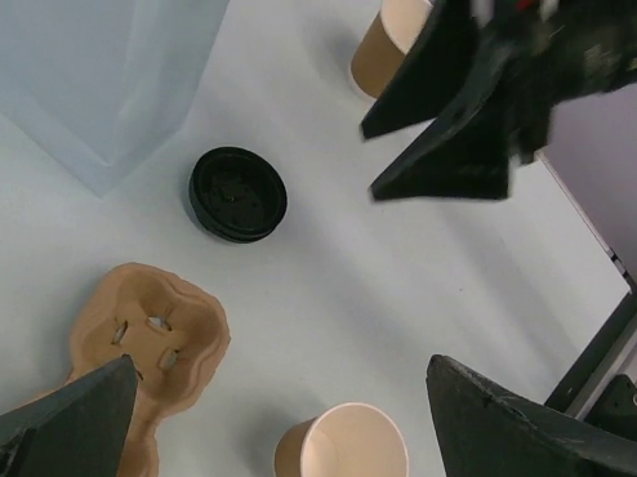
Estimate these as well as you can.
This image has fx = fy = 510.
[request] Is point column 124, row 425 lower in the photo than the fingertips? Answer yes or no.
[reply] Yes.
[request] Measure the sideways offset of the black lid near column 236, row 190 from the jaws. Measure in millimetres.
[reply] Something like 42 mm left.
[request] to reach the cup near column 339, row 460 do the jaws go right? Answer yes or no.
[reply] Yes.
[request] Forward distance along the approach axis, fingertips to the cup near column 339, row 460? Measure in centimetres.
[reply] The cup near column 339, row 460: 9.8 cm.
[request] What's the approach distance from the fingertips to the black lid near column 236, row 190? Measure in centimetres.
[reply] 30.0 cm more.
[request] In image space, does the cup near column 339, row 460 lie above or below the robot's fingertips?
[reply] In the 2D image, the cup near column 339, row 460 is below the robot's fingertips.
